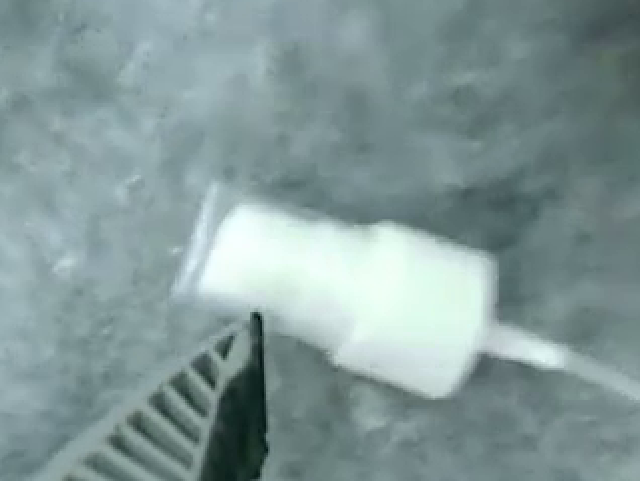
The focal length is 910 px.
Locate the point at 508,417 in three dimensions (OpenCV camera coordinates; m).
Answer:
(0.031, 0.029, 0.149)

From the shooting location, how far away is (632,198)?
0.135m

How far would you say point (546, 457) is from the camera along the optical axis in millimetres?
152

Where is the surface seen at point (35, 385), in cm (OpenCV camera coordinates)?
(-4.5, 2.3, 14.7)

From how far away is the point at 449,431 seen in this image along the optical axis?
151mm

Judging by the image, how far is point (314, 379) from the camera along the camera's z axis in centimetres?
14.7

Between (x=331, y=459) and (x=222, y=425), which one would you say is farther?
(x=331, y=459)

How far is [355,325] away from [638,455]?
59mm

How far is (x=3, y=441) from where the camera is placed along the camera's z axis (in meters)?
0.151

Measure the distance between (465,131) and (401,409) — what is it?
48mm

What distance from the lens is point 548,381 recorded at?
5.78 inches

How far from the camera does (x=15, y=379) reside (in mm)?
147

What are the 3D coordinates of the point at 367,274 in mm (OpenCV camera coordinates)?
(7, 5, 129)

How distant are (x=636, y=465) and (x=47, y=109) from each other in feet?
0.363

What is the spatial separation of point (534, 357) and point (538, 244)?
0.060ft

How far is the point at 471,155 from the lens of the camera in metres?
0.134

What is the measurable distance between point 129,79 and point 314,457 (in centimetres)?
6.9

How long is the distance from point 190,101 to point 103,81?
1.2cm

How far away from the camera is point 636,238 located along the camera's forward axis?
0.138m
